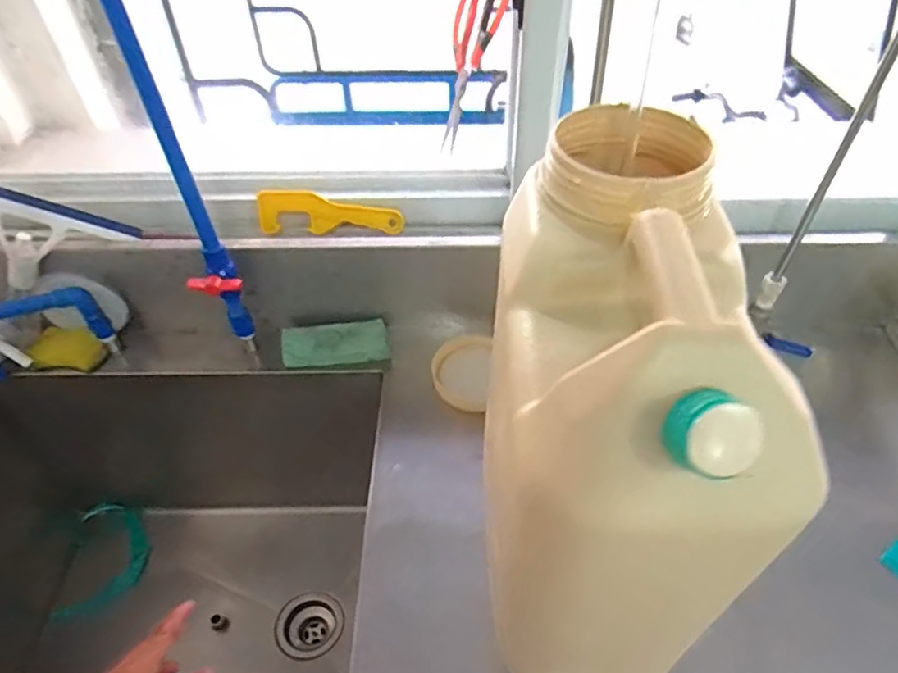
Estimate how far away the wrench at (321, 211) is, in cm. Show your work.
Edges: (257, 213), (401, 213)
Physical size parallel to the image plane: about 20.5 cm
Size in pixels = 401 - 257 = 144 px
Focal length: about 590 px
Distance from the camera = focal length * physical size / size in pixels = 590 * 20.5 / 144 = 84.0 cm
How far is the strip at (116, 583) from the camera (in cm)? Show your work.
Edges: (116, 503), (83, 617)
Physical size parallel to the image plane: about 21.0 cm
Size in pixels = sqrt((116 - 83)^2 + (617 - 503)^2) = 119 px
Distance from the camera = focal length * physical size / size in pixels = 590 * 21.0 / 119 = 104.1 cm
